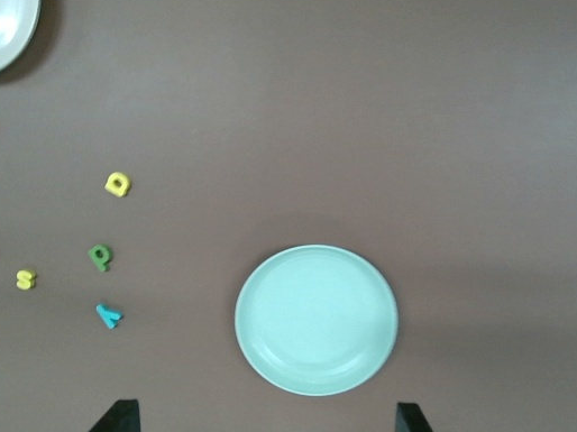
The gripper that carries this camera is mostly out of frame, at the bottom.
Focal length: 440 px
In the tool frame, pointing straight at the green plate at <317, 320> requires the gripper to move down.
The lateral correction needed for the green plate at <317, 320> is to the right.
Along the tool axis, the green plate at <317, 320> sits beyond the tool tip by 38.9 centimetres.
